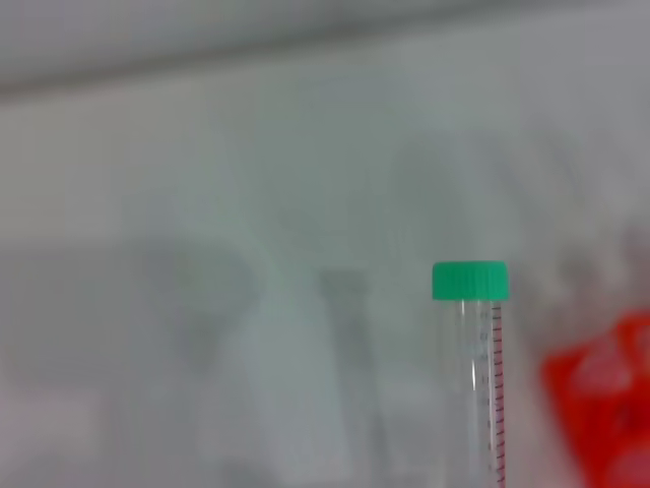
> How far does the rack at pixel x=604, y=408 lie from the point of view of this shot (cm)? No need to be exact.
25 cm
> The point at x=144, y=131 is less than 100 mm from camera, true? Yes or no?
no
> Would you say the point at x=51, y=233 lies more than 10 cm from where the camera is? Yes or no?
yes
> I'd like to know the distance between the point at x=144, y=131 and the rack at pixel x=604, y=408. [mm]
222 mm
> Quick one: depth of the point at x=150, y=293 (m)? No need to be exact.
0.24 m
